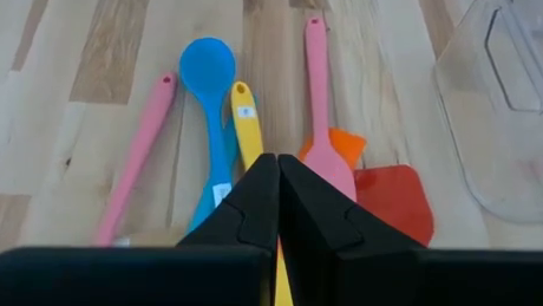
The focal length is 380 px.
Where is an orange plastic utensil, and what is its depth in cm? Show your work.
Location: (388, 184)
Edges: (359, 170), (432, 215)
Span in pixels = √((432 − 359)² + (215 − 170)²) = 86 px
True span ≈ 5.7 cm
Distance = focal length × true span / span in pixels = 380 × 5.7 / 86 = 25.2 cm
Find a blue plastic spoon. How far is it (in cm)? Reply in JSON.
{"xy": [208, 62], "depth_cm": 30.6}
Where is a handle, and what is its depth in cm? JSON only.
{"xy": [315, 24], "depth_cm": 34.8}
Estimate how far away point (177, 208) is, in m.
0.259
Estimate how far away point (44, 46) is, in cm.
32.0
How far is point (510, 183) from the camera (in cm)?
28.7
